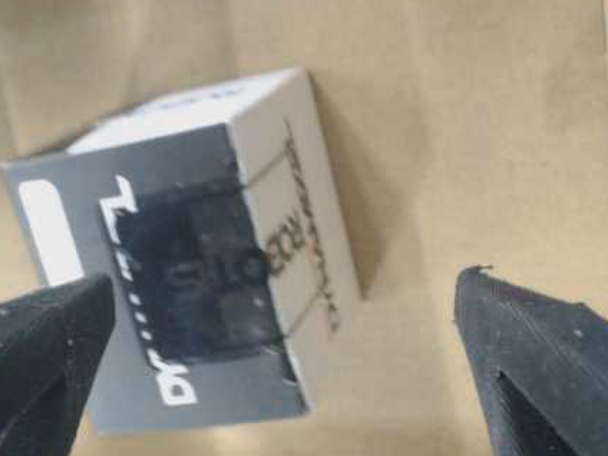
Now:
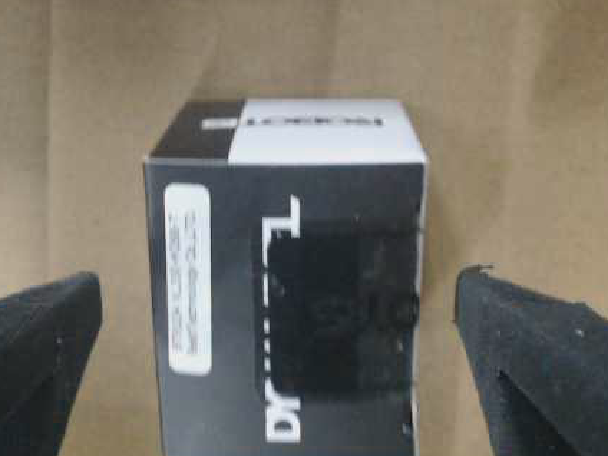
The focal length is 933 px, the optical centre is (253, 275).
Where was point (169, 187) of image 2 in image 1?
[21, 185]
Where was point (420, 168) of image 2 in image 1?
[224, 127]
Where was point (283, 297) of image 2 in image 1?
[141, 270]
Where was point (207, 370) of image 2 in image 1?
hidden
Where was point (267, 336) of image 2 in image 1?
[138, 308]
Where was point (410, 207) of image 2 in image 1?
[225, 166]
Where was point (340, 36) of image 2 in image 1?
[235, 17]
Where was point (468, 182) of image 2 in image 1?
[391, 133]
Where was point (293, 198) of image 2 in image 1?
[118, 177]
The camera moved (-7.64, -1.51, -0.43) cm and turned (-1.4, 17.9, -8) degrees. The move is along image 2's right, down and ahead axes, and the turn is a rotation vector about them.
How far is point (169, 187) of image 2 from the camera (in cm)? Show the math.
In image 1: (21, 185)
Lens distortion: small
Without the rotation = (21, 185) rotated by (1.4, -17.9, 8) degrees = (-307, 89)
Disparity in x = -307 - 169 = -476 px
Pixels from centre = -307 - 253 = -560 px
Depth = (focal length * move right - pixels from centre * move ahead) / disparity = (933 * (-7.64) - (-560) * (-0.43)) / (-476) = (-7128.12 - 240.8) / (-476) = -7368.92 / (-476) = 15.5 cm
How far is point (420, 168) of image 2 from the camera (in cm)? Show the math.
In image 1: (224, 127)
Lens distortion: small
Without the rotation = (224, 127) rotated by (1.4, -17.9, 8) degrees = (-56, 70)
Disparity in x = -56 - 420 = -476 px
Pixels from centre = -56 - 253 = -309 px
Depth = (focal length * move right - pixels from centre * move ahead) / disparity = (933 * (-7.64) - (-309) * (-0.43)) / (-476) = (-7128.12 - 132.87) / (-476) = -7260.99 / (-476) = 15.3 cm
